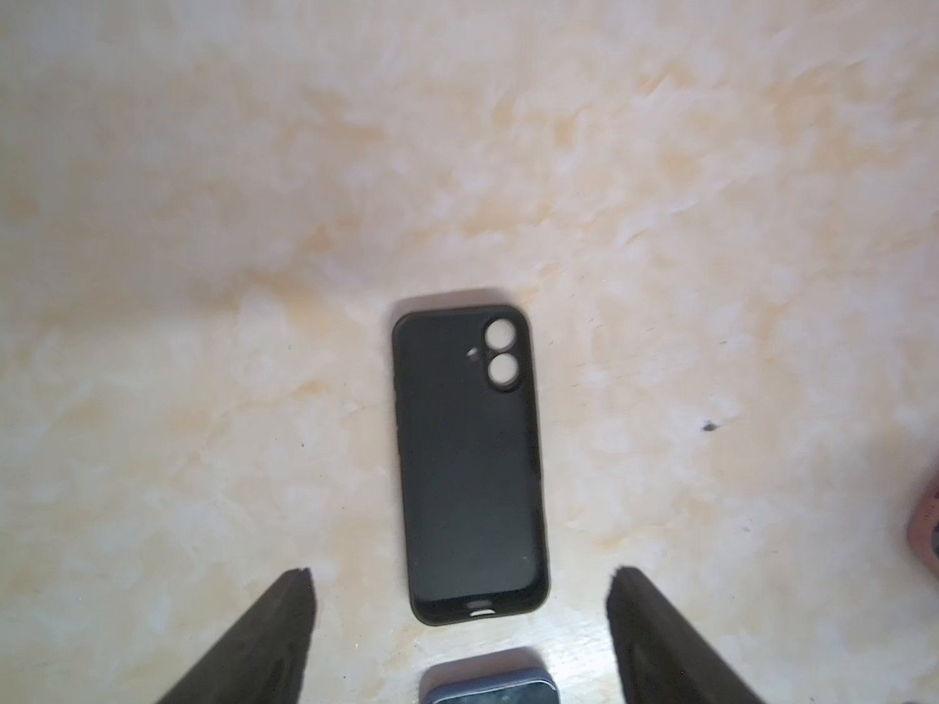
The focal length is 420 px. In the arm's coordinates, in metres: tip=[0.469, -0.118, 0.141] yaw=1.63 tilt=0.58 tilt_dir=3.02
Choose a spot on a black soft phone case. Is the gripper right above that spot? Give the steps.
Black soft phone case: pixel (468, 466)
Spot straight below the gripper: (423, 487)
Gap right in the image ≈ 0.025 m
Gap up in the image ≈ 0.010 m
Image right, in the arm's axes = (cos(yaw), sin(yaw)) = (cos(1.63), sin(1.63)) = (-0.059, 0.998)
Image up, in the arm's axes = (-sin(yaw), cos(yaw)) = (-0.998, -0.059)
Move = gap right × image right + gap up × image up = 0.025 × (-0.059, 0.998) + 0.010 × (-0.998, -0.059) = (-0.011, 0.024) m
New position = tip + move = (0.469, -0.118) + (-0.011, 0.024) = (0.458, -0.094) m
Length of the move = √((-0.011)² + 0.024²) = 0.026 m
Lined up (within 0.02 m)? 0.026 ≥ 0.02, so no
